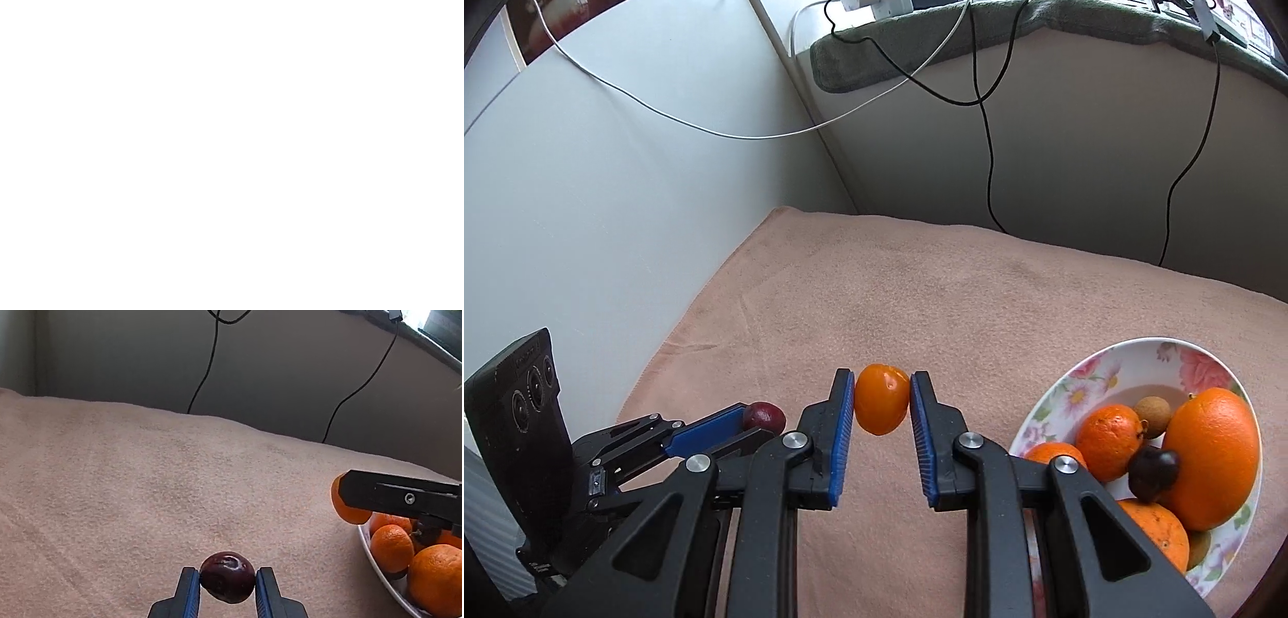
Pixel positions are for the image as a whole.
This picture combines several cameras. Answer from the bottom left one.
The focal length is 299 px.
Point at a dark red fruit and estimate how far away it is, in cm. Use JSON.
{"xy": [227, 577], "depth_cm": 11.5}
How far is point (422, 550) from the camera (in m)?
0.209
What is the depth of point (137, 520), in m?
0.206
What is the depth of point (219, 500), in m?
0.237
